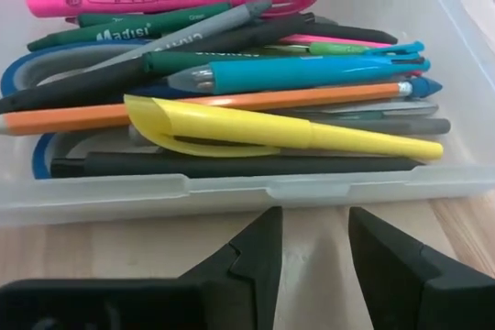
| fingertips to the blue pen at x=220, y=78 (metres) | 0.062 |
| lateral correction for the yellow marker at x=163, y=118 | left |
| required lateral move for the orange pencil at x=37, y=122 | left |
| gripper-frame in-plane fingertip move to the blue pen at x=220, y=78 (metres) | 0.035 left, then 0.048 up |
